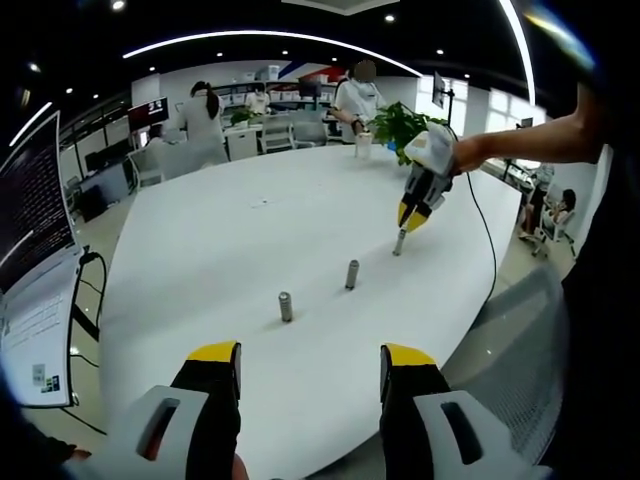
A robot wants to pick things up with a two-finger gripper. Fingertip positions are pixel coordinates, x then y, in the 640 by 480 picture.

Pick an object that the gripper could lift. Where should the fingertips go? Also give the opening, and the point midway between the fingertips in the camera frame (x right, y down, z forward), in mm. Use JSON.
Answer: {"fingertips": [[343, 269], [362, 283]], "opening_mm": 42, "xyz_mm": [61, 44, 338]}

